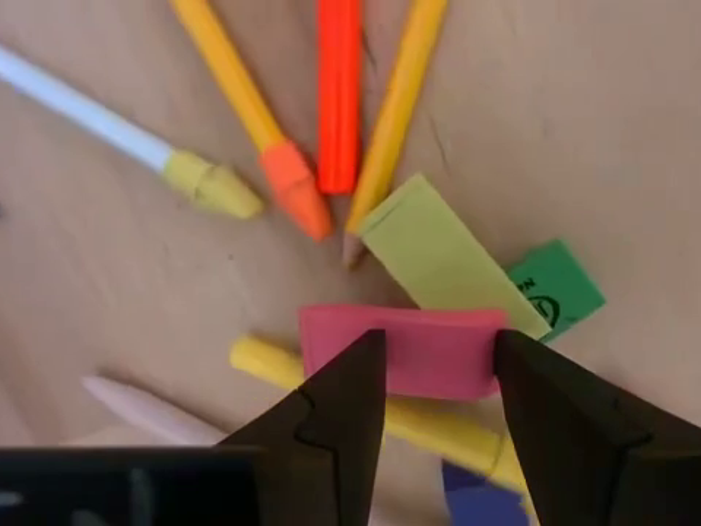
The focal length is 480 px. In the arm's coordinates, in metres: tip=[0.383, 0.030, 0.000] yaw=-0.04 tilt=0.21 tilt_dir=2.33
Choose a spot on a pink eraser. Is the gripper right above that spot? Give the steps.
Pink eraser: pixel (402, 351)
Going straight down, the gripper lands at: (451, 345)
Gap right in the picture: about -0.010 m
Gap up in the picture: about 0.001 m
Picture right, in the arm's axes = (cos(yaw), sin(yaw)) = (cos(-0.04), sin(-0.04)) = (0.999, -0.040)
Picture up, in the arm's axes = (-sin(yaw), cos(yaw)) = (0.040, 0.999)
Move = gap right * picture right + gap up * picture up = -0.010 * (0.999, -0.040) + 0.001 * (0.040, 0.999) = (-0.010, 0.001) m
Goal = tip + move = (0.383, 0.030) + (-0.010, 0.001) = (0.373, 0.031) m
Distance to move = sqrt((-0.010)^2 + 0.001^2) = 0.010 m
Lined up (within 0.02 m)? 0.010 < 0.02, so yes
